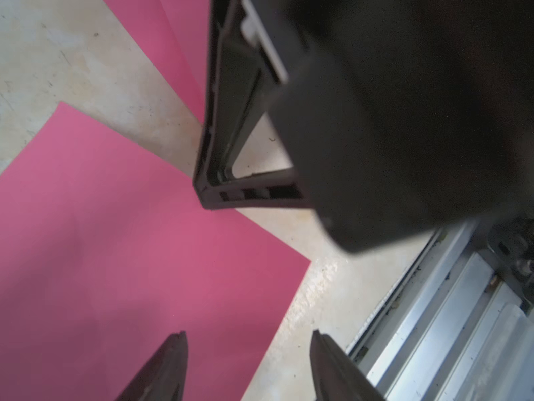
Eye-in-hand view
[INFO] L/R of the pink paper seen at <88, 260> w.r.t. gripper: left
